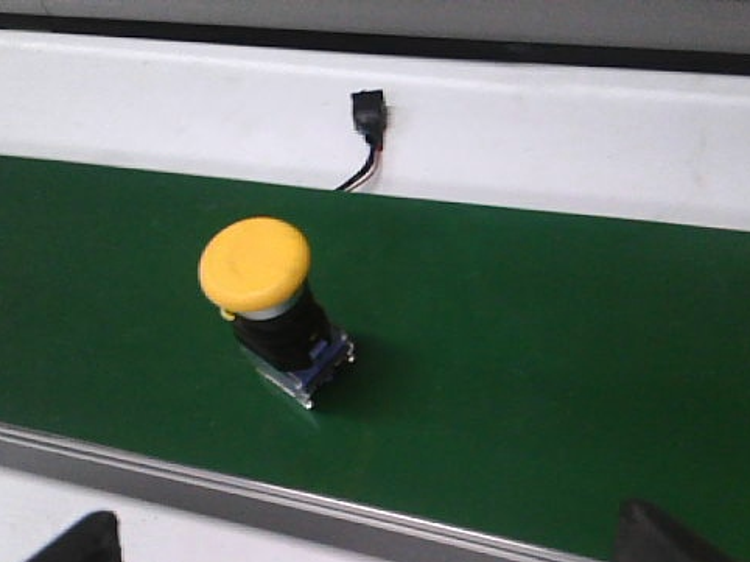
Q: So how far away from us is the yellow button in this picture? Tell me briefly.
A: 235 mm.
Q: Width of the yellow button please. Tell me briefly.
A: About 34 mm, judging by the image.
